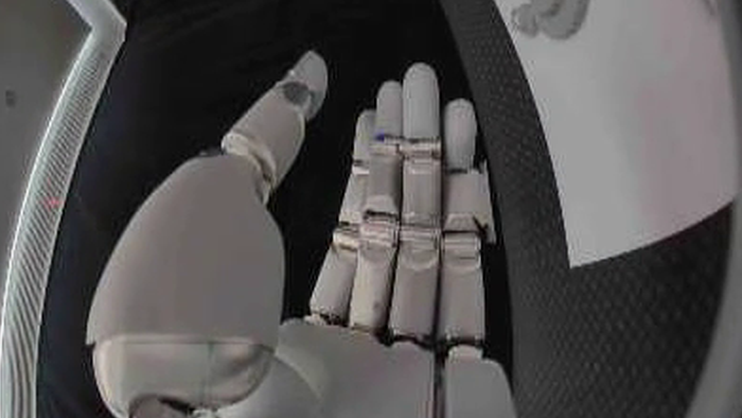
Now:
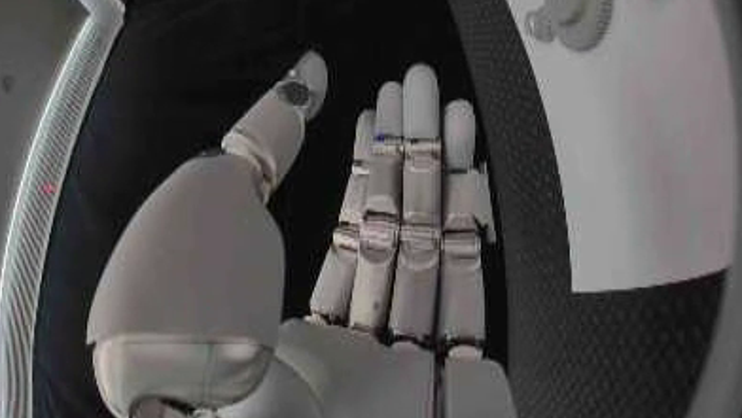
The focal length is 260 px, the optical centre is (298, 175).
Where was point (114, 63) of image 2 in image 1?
[116, 78]
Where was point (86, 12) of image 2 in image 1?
[87, 28]
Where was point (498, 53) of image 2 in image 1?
[489, 49]
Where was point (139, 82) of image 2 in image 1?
[141, 96]
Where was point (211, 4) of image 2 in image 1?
[211, 19]
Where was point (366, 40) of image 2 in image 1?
[363, 48]
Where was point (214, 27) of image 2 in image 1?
[215, 41]
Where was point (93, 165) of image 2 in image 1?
[97, 179]
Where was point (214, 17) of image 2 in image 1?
[215, 31]
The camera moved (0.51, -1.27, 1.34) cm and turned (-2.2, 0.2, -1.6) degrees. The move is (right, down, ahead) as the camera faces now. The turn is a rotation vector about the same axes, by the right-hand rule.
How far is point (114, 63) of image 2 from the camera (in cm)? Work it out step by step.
Match in image 1: (116, 78)
Lens distortion: too large to triangulate
Depth by eye ≈ 117.3 cm
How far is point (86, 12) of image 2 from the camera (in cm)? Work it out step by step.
Match in image 1: (87, 28)
Lens distortion: too large to triangulate
Depth by eye ≈ 117.5 cm
